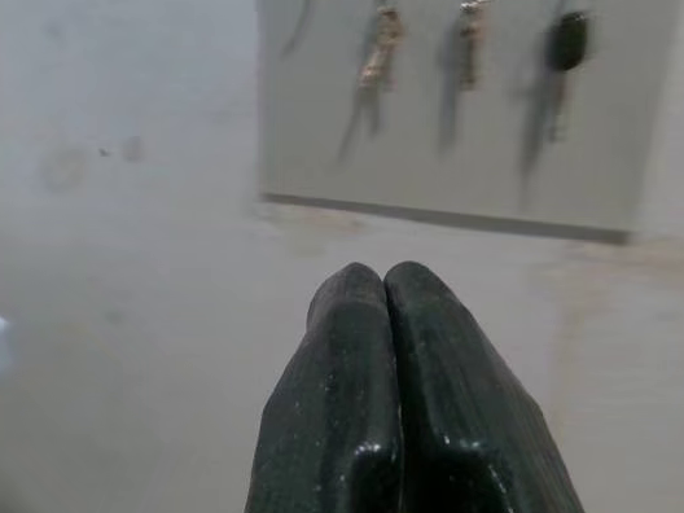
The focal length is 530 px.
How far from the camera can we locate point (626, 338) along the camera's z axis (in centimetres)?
39.0

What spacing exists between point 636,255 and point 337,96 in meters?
0.252

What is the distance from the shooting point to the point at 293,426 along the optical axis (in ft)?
0.198

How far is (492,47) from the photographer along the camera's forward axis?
0.360 metres

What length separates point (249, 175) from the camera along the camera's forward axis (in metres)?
0.471

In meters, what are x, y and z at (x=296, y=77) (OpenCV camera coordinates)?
(-0.038, -0.147, 0.425)

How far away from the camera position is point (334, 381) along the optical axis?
63 mm

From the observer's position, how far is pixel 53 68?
0.524 m

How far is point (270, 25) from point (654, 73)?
0.283m

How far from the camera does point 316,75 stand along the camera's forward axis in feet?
1.370

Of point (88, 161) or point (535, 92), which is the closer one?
point (535, 92)

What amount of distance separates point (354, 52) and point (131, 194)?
0.909ft

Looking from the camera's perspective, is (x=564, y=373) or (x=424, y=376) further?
(x=564, y=373)

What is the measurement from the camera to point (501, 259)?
15.93 inches

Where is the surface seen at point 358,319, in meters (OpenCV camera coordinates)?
(0.002, 0.009, 0.073)

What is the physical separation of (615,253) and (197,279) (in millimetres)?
376

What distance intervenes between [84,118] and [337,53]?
287 millimetres

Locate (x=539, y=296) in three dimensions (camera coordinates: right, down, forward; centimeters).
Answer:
(15.2, 3.0, 40.2)

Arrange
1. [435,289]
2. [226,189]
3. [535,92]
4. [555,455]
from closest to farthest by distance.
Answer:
[555,455] < [435,289] < [535,92] < [226,189]

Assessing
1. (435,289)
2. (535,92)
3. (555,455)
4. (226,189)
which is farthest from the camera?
(226,189)

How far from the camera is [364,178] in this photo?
42.5 centimetres

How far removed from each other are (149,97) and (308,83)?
0.171 meters

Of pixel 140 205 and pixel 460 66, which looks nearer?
pixel 460 66
